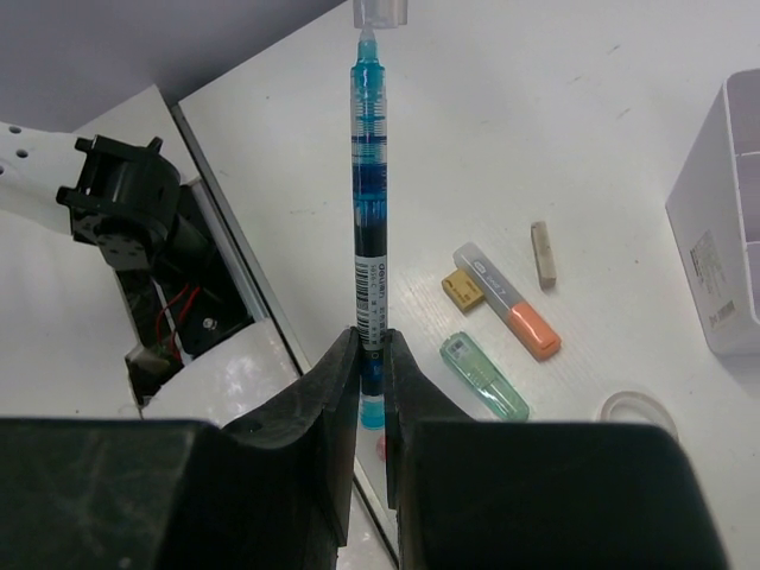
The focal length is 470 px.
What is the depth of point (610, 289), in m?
0.380
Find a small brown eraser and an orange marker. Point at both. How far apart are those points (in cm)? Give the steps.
Small brown eraser: at (460, 287), depth ≈ 39.6 cm
Orange marker: at (515, 311), depth ≈ 37.2 cm
Gap in the image plane ≈ 4.5 cm
Depth gap = 39.6 - 37.2 = 2.4 cm
Total distance = sqrt(gap in the image plane^2 + depth gap^2) = sqrt(4.5^2 + 2.4^2) = 5.1 cm
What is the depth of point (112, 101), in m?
0.603
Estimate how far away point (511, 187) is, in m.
0.441
